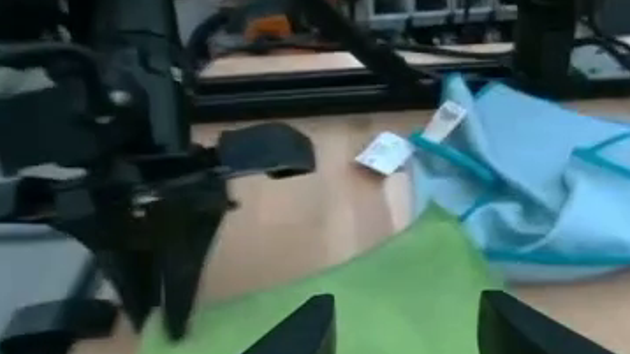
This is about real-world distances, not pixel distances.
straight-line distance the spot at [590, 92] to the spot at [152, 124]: 17 inches
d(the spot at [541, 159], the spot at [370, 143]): 6 inches
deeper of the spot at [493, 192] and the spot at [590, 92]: The spot at [590, 92]
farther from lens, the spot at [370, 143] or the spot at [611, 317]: The spot at [370, 143]
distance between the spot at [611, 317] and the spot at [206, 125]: 15 inches
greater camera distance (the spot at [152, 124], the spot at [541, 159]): The spot at [541, 159]
